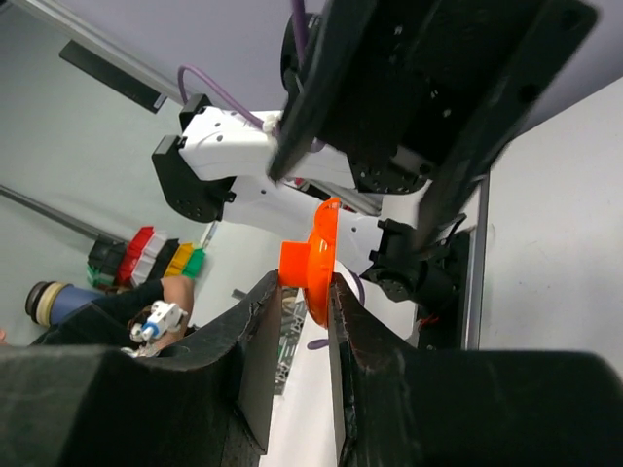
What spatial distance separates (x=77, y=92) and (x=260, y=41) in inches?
80.71

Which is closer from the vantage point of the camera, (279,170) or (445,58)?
(279,170)

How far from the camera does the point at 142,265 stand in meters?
2.121

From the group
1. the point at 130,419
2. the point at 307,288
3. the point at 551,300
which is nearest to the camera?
the point at 130,419

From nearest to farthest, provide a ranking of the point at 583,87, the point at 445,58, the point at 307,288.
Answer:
1. the point at 307,288
2. the point at 445,58
3. the point at 583,87

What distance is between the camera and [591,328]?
365 millimetres

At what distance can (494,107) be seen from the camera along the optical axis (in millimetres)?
143

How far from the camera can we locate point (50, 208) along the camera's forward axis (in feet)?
6.659

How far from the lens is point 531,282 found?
17.61 inches

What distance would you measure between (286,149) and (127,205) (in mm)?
2333

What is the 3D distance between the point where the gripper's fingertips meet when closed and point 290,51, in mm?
180

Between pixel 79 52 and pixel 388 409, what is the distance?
0.998 metres

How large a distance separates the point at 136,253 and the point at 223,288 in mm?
539

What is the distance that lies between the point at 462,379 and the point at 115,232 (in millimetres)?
2417

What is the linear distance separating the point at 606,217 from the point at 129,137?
2.375 metres

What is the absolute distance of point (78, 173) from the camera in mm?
2106

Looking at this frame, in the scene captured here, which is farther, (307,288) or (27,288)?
(27,288)

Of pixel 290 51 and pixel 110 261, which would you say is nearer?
pixel 290 51

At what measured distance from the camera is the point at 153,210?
225.3cm

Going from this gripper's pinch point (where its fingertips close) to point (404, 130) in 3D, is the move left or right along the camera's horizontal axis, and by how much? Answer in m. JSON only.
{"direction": "right", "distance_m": 0.046}

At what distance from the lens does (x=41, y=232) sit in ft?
6.635

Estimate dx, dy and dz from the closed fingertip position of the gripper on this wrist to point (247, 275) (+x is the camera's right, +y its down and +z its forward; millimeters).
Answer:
(-452, 264, 2304)

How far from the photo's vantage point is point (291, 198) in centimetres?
46.0

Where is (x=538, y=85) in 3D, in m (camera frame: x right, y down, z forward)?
(0.084, -0.056, 0.145)

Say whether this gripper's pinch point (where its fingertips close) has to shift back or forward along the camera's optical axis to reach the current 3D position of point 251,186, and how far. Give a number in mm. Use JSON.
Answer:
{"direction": "forward", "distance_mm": 295}

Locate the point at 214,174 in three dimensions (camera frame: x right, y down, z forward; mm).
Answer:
(-111, -61, 406)

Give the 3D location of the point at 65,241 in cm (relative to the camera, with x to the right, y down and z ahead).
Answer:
(-137.8, 5.5, 205.9)
